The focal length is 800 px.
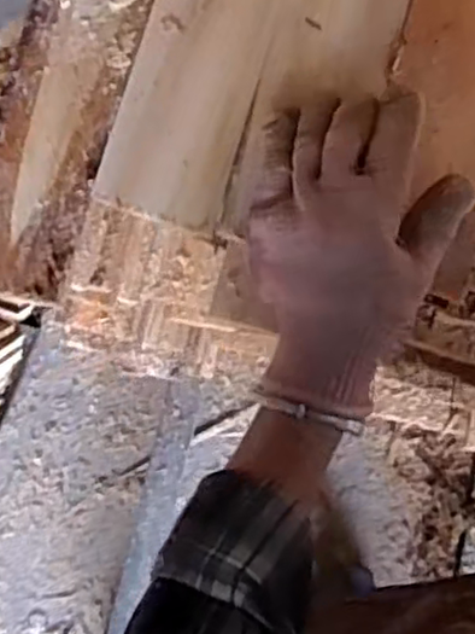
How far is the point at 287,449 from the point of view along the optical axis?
0.401 metres

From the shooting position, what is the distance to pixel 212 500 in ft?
1.324

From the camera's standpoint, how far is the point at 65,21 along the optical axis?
18.32 inches

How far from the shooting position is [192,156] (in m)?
0.453

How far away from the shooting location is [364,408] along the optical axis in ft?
1.358

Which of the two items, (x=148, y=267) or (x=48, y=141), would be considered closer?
(x=48, y=141)

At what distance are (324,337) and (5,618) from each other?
1045 millimetres

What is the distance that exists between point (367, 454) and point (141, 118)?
893 mm

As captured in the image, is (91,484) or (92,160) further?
(91,484)

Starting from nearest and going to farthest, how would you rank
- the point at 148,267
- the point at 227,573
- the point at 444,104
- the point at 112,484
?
the point at 227,573, the point at 444,104, the point at 148,267, the point at 112,484

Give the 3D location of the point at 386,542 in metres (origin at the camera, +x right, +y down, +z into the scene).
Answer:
(0.228, 0.340, 1.237)

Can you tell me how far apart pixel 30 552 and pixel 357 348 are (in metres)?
1.009

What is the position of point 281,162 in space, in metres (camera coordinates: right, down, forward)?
(0.024, -0.083, 0.420)

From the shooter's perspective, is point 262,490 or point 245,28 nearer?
point 262,490

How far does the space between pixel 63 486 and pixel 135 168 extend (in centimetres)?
91.3

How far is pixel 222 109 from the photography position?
0.455m

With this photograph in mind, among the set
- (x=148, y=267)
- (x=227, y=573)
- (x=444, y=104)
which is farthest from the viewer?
(x=148, y=267)

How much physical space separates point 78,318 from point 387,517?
28.75 inches

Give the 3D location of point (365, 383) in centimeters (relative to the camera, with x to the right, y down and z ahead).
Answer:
(6.6, 3.3, 40.8)

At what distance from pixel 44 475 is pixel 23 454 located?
4.6 cm

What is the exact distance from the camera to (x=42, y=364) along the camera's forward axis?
1.301 m

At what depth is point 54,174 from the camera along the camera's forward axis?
1.496 feet

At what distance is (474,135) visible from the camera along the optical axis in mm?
441
